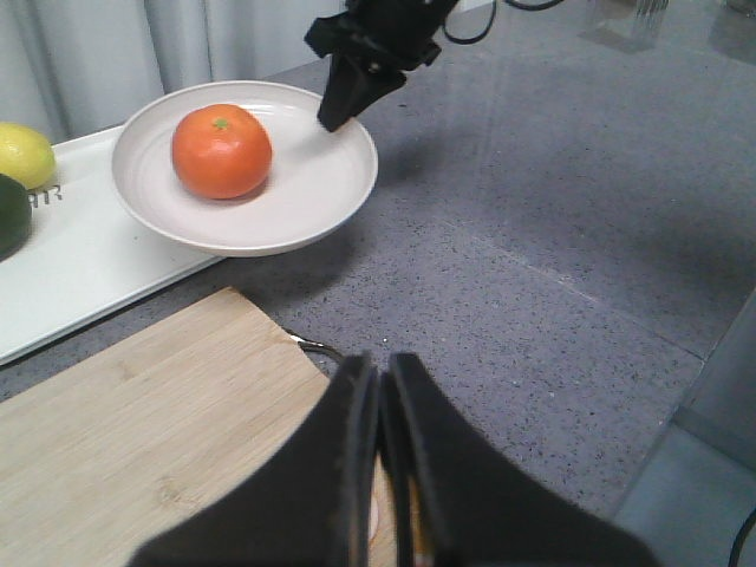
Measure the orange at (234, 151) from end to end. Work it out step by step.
Actual size: about 7.1 cm
Edges: (171, 151), (272, 151)
Size in pixels = 272 - 171 = 101 px
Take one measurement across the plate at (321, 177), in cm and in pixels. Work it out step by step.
Actual size: about 19.0 cm
Edges: (111, 168), (377, 168)
Size in pixels = 377 - 111 = 266 px
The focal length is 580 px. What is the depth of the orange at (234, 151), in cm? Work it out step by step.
Depth = focal length * actual size / size in pixels = 580 * 7.1 / 101 = 40.8 cm
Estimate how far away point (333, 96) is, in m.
0.470
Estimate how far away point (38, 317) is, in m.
0.426
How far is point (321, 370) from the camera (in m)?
0.399
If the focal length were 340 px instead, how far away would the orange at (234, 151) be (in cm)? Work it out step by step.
Depth = focal length * actual size / size in pixels = 340 * 7.1 / 101 = 23.9 cm
